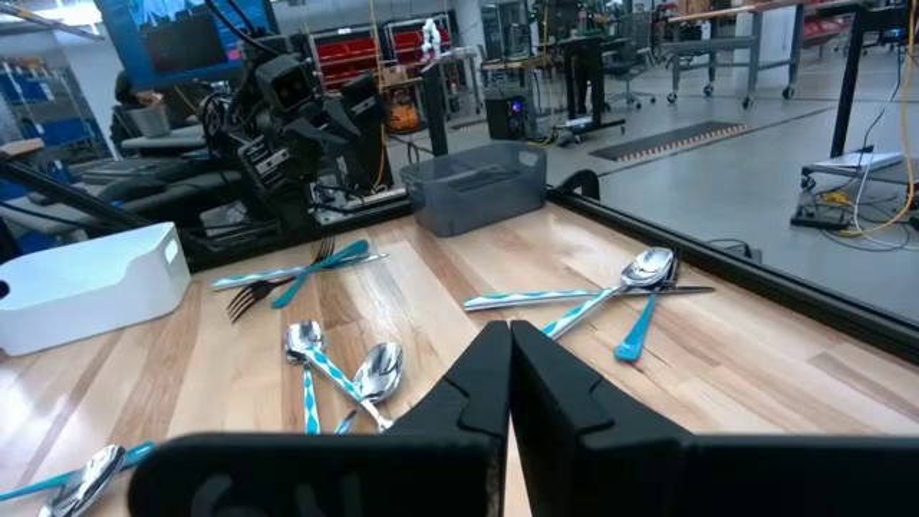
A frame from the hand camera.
If the camera image were mistakenly flipped horizontally, would the teal-and-white patterned handle at pixel column 313, row 356 appear to the right or left of the gripper?
a) left b) right
b
Does dragging the teal-and-white patterned handle at pixel column 313, row 356 rightward take it away from the middle of the image?
a) yes b) no
b
Seen from the wrist camera, if a straight sideways move brings the gripper against the plain teal handle at pixel column 626, row 352, which side of the plain teal handle at pixel column 626, row 352, left or right, stays untouched?
a) right b) left
a
Is there more horizontal room between the spoon at pixel column 642, row 273 and the left edge of the photo than between it and the right edge?
a) no b) yes
b
